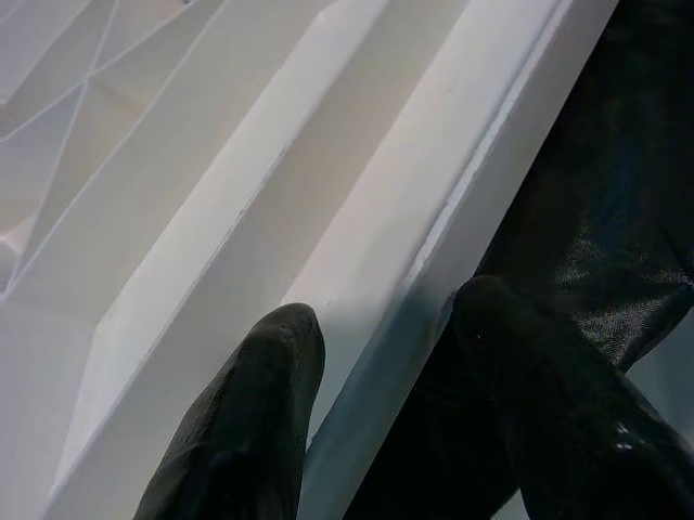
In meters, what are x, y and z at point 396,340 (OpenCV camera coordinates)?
(0.010, 0.018, 0.097)

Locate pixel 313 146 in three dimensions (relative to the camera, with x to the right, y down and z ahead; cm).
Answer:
(-1.2, -3.5, 13.7)

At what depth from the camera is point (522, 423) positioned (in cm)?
7.2

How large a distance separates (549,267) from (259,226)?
0.084m

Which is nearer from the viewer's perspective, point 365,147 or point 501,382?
point 501,382

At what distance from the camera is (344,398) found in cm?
9.1

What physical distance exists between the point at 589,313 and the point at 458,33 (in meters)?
0.100

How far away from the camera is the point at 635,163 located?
12.9 cm

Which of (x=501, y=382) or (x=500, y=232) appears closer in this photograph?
(x=501, y=382)

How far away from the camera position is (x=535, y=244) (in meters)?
0.128

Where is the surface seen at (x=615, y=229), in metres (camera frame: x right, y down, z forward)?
(0.075, -0.009, 0.124)

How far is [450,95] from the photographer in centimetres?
14.1

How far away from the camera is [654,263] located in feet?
0.387

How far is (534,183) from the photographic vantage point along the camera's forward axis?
0.443 feet

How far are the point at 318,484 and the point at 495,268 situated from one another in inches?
2.96

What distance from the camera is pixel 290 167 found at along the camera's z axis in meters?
0.133

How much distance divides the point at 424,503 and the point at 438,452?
0.040 feet

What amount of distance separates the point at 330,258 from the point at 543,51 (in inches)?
3.25

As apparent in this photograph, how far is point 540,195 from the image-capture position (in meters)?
0.133

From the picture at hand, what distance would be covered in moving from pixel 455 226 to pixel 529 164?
0.143ft

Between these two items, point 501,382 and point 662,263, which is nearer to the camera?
point 501,382
